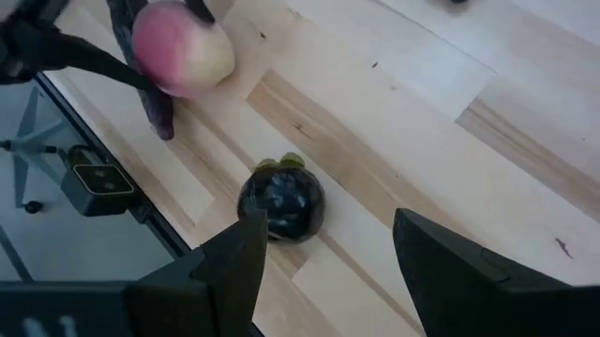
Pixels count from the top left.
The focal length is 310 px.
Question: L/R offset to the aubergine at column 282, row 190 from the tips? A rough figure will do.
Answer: It comes to 1 inch to the left.

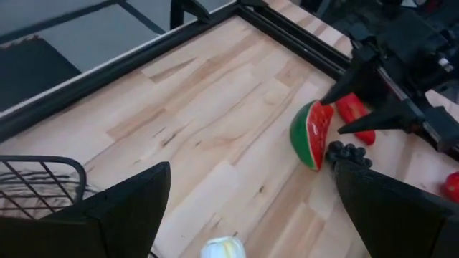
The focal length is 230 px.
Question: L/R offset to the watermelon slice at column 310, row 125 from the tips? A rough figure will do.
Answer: It comes to 5 inches to the right.

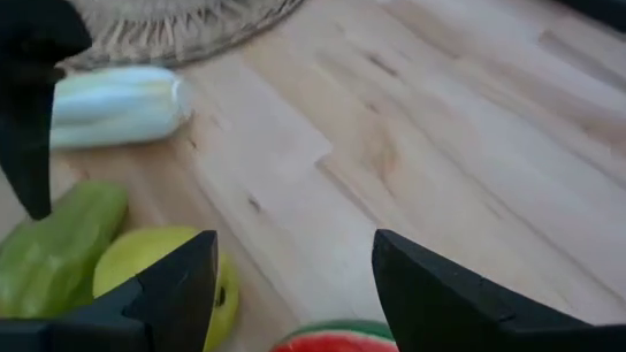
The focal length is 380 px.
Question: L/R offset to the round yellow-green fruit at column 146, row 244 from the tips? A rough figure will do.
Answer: It comes to 3 inches to the left.

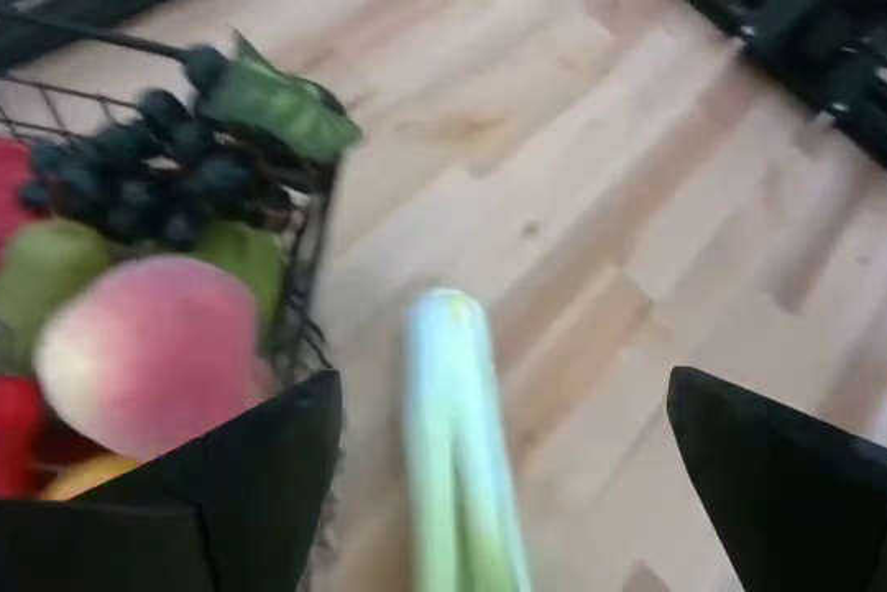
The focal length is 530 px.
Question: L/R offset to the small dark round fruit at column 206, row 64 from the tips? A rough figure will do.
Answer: It comes to 4 inches to the left.

